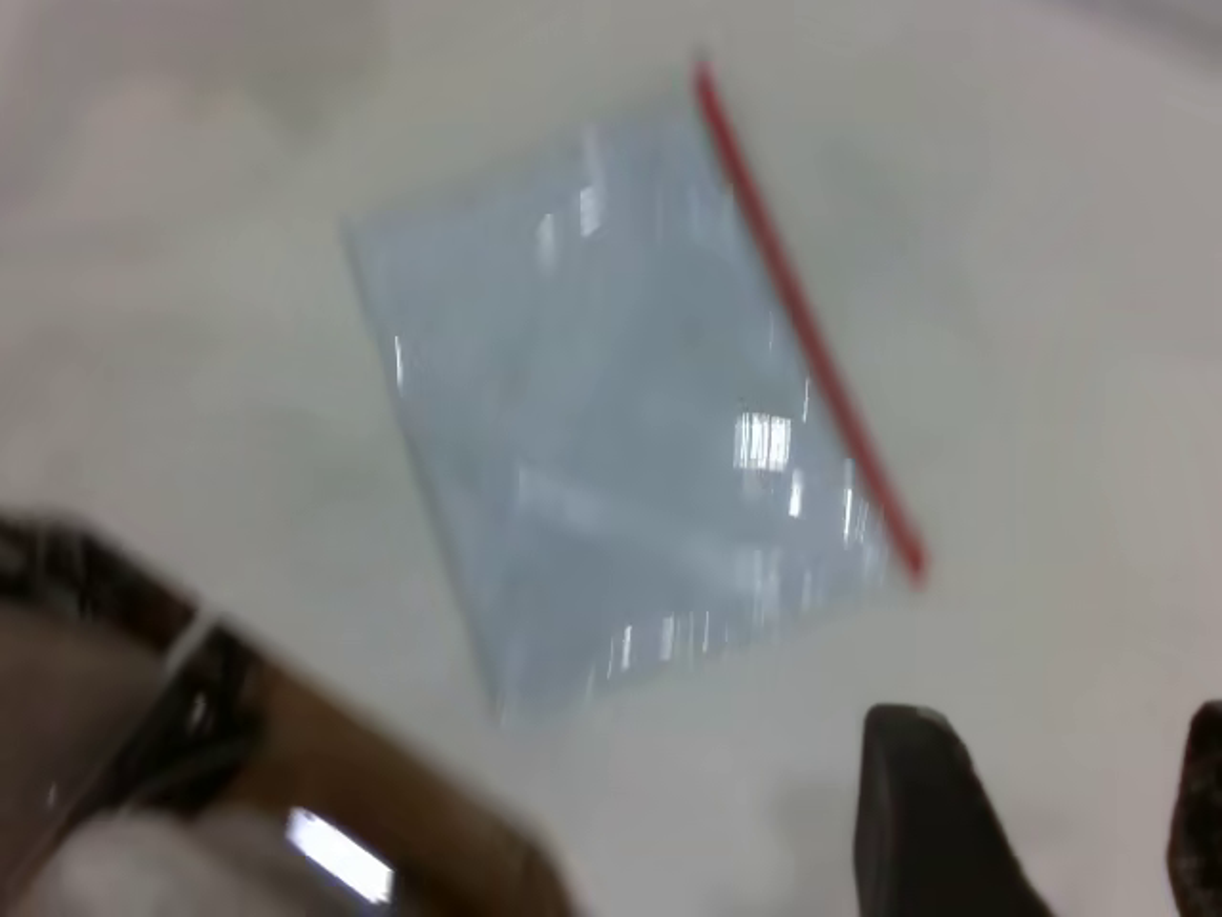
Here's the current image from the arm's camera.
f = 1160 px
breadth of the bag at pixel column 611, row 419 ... 23.1 cm
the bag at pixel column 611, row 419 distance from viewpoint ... 63.0 cm
